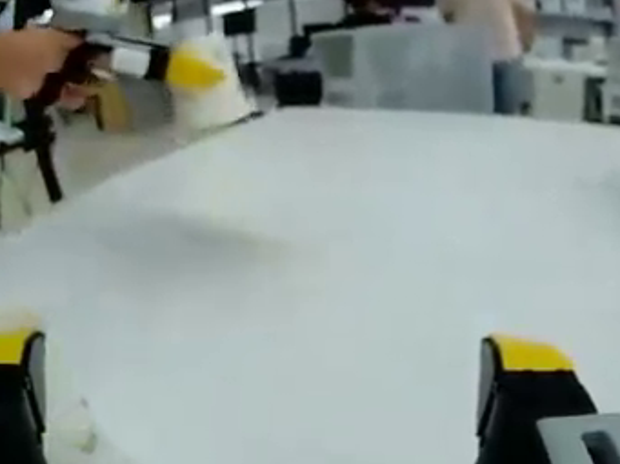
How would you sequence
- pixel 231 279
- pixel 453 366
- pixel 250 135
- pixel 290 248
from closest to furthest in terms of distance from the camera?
pixel 453 366
pixel 231 279
pixel 290 248
pixel 250 135

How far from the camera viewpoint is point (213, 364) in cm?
28.4

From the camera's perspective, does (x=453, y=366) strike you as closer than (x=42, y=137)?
Yes

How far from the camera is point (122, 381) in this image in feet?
0.860

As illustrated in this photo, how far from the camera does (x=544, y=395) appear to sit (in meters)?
0.073

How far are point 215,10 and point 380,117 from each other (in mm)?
5295

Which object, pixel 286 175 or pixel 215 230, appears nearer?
pixel 215 230

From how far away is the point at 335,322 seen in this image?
1.062 feet

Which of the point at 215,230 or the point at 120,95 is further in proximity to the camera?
the point at 120,95

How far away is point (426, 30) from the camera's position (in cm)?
98.1

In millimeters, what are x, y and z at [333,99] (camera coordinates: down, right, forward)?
(-781, 153, 2196)

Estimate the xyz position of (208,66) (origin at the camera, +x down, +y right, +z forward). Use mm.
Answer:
(-139, -85, 296)

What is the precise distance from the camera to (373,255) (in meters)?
0.412

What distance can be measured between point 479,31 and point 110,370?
1.122 m

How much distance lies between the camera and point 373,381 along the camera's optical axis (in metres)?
0.263

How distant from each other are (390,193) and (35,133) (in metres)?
0.700

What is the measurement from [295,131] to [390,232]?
0.558 metres

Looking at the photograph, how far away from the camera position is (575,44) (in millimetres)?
3420

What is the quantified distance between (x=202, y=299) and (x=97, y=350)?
114mm

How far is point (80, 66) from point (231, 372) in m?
0.291

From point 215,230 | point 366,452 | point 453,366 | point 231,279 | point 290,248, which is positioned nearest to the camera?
point 366,452

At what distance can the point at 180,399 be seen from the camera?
25.1 cm

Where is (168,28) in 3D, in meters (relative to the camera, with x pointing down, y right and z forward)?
(-3.071, -2.116, 4.972)
